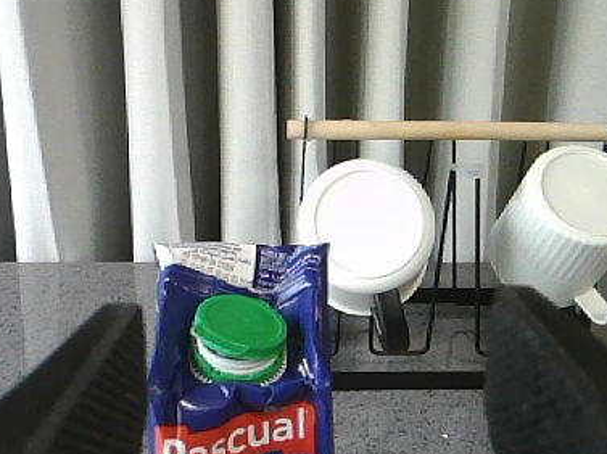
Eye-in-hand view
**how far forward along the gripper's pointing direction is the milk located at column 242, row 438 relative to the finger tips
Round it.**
10 cm

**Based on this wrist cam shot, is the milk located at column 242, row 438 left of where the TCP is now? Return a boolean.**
true

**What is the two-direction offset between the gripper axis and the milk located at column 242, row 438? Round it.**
left 3 cm, down 10 cm

